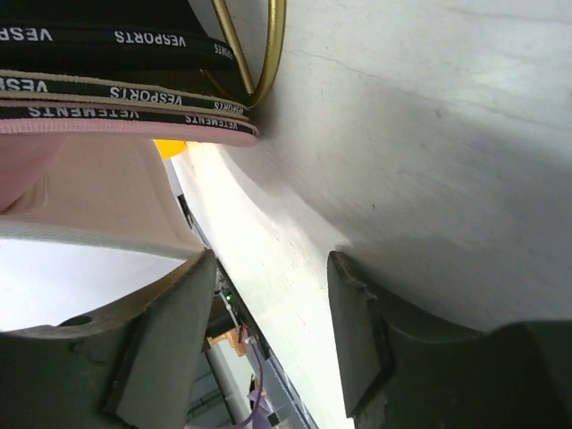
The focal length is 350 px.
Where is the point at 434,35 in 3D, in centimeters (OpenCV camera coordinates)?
(2.7, -3.4, 6.4)

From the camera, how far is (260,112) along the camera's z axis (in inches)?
6.13

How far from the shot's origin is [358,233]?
4.78 inches

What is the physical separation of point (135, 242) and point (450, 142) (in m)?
0.118

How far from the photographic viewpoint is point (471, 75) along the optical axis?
0.061 m

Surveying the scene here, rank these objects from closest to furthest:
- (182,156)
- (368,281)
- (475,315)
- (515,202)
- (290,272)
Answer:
(515,202), (475,315), (368,281), (290,272), (182,156)

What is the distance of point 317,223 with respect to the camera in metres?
0.151

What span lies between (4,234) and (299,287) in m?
0.150

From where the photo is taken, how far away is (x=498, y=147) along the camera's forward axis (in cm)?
6.2

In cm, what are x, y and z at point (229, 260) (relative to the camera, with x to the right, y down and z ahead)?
(-8.0, 5.7, 48.8)

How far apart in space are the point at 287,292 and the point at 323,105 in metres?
0.173

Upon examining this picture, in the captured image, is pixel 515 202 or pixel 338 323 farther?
pixel 338 323

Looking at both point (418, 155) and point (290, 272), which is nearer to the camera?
point (418, 155)

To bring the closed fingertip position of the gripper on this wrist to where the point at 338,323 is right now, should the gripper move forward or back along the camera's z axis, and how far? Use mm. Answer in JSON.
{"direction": "back", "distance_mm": 24}

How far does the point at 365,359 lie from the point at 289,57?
94mm

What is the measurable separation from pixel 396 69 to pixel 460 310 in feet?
0.201

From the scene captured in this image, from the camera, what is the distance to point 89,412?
61mm

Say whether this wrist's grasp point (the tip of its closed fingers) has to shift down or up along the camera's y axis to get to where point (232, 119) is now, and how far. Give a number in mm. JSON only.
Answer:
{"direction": "up", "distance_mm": 53}

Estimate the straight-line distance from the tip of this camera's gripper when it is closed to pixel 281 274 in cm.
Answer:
10.1

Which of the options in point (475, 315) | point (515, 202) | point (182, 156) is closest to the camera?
point (515, 202)

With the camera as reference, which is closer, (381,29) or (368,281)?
(381,29)

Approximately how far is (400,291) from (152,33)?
0.112m

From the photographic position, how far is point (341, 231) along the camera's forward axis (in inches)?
5.23

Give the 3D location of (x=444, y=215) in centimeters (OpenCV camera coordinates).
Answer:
(3.7, -0.1, 8.1)

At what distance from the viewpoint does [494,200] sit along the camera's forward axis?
0.220 ft

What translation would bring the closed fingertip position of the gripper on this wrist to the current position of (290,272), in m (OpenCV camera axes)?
(0.009, 0.017, 0.073)

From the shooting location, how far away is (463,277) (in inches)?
3.29
